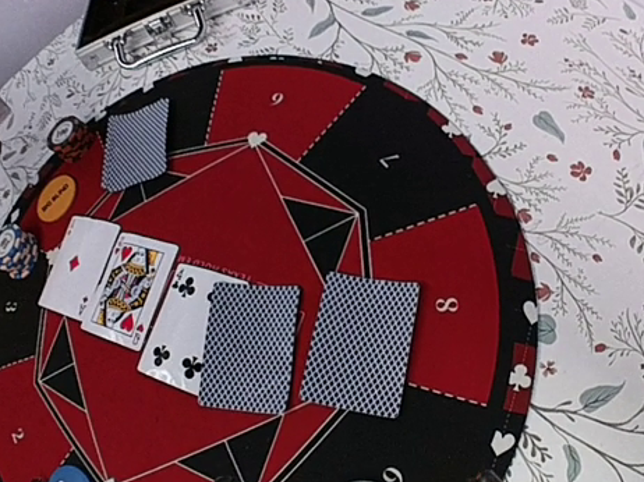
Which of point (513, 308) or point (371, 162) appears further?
point (371, 162)

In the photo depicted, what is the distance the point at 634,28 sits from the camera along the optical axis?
35.4 centimetres

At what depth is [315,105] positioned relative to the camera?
37.9cm

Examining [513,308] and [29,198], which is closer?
[513,308]

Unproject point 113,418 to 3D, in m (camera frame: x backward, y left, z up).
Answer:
(-0.303, 0.151, -0.126)

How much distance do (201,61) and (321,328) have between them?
0.299 metres

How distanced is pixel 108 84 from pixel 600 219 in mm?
484

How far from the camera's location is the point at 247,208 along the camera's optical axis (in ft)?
1.151

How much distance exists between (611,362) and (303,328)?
0.655ft

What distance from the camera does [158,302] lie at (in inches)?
13.14

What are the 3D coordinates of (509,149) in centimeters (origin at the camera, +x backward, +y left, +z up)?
(-32.7, -13.7, 6.8)

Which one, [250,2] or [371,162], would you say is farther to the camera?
[250,2]

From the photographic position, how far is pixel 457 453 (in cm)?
25.0

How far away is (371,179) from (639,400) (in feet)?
0.779

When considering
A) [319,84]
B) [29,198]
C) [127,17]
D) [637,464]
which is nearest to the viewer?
[637,464]

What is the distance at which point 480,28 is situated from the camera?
0.385m

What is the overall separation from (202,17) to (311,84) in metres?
0.157

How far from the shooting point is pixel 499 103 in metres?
0.346

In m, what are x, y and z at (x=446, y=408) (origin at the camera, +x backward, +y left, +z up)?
(-0.262, -0.073, -0.099)

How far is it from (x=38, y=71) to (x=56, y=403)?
1.413ft

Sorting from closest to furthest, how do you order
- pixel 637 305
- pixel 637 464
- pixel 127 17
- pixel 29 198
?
pixel 637 464 < pixel 637 305 < pixel 29 198 < pixel 127 17

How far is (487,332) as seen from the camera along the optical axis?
10.87 inches

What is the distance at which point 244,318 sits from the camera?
313mm
